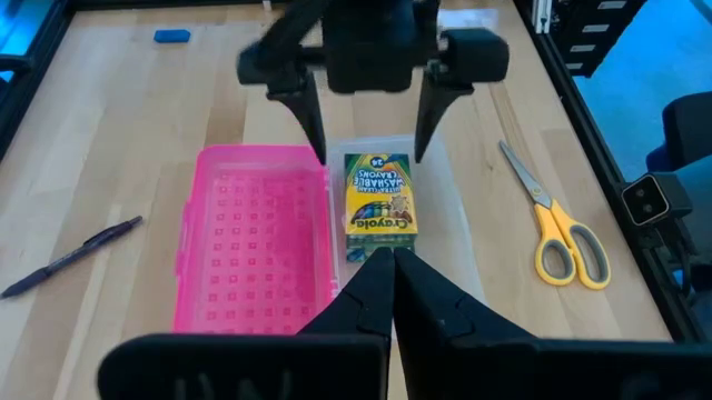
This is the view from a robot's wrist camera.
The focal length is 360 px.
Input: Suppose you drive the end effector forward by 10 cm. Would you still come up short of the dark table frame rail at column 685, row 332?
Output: Yes.
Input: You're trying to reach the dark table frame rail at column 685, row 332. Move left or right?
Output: Right.
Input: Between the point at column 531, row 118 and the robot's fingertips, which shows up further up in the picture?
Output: The point at column 531, row 118.
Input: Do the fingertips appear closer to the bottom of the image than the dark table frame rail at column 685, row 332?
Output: No.
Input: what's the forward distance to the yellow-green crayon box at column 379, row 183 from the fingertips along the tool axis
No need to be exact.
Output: 27 cm.
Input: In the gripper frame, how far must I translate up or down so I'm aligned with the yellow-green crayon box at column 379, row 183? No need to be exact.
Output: Down 5 cm.
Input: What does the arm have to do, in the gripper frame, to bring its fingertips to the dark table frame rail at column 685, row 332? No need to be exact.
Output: Right 30 cm / down 18 cm / forward 18 cm.
